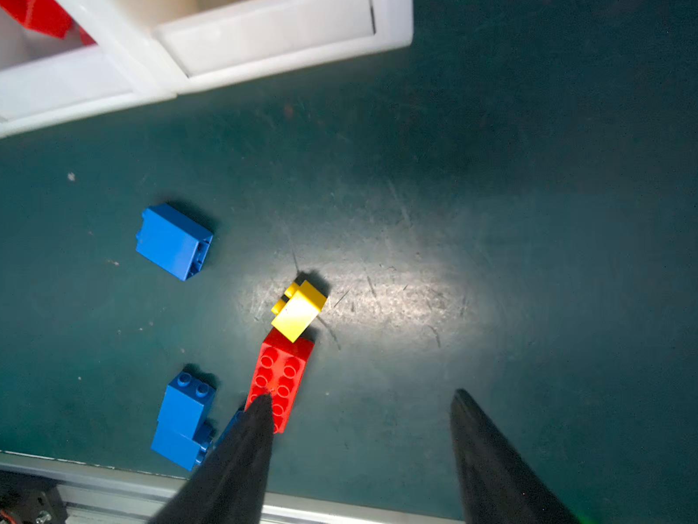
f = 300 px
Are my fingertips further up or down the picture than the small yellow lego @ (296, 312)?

The fingertips are further down in the picture.

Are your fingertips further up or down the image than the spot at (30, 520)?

The fingertips are further up in the image.

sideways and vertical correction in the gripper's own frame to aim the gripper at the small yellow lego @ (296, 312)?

Move 0.034 metres left and 0.032 metres down.

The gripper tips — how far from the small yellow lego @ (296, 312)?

That's about 0.098 metres.

